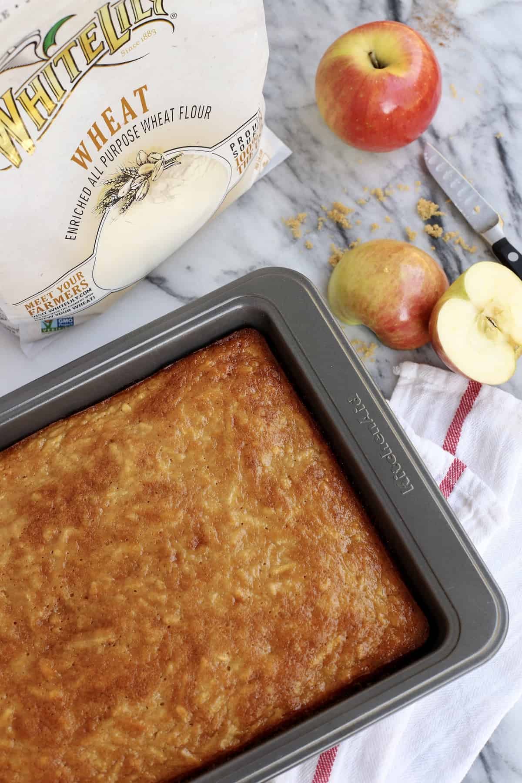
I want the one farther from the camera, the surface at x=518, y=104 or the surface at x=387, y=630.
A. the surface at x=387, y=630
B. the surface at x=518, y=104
B.
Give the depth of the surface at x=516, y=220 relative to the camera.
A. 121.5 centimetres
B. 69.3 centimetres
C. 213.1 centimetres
B.
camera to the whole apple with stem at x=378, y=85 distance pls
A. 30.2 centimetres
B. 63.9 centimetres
B.
